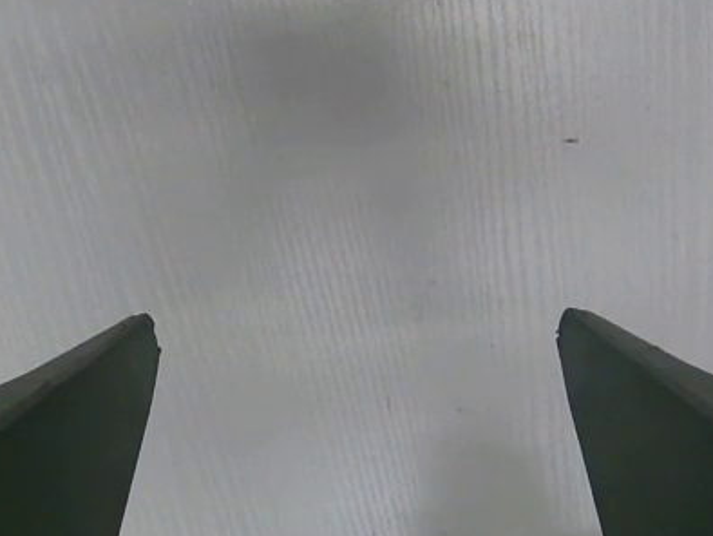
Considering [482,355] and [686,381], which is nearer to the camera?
[686,381]

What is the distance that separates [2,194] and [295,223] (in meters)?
0.106

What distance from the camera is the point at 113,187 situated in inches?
9.92

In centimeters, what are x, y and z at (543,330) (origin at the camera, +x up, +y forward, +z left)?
(-2.3, 26.8, -7.1)

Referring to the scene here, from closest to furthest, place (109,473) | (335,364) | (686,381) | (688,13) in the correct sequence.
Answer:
(686,381), (109,473), (688,13), (335,364)

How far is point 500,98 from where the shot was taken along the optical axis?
0.239m

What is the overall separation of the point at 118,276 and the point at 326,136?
94mm

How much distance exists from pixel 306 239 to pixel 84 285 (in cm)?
8.6

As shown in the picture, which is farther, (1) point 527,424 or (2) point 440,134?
(1) point 527,424

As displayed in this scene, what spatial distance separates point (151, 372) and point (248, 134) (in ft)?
0.387

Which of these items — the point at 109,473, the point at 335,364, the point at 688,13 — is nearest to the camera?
the point at 109,473

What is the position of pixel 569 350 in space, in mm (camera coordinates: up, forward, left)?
(-17, 144, -43)

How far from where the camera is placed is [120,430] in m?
0.129

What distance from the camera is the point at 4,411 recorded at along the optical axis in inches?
3.69

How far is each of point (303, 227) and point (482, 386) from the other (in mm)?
94

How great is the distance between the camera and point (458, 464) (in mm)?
290

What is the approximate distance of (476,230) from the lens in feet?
0.837

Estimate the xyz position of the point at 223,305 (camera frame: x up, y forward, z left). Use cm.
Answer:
(-1.3, 26.7, 5.0)

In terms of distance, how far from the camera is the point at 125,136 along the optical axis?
24.6cm

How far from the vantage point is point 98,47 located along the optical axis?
23.6 centimetres

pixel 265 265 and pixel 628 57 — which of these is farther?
pixel 265 265

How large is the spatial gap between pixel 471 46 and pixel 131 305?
156 mm

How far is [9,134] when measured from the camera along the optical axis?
0.246m
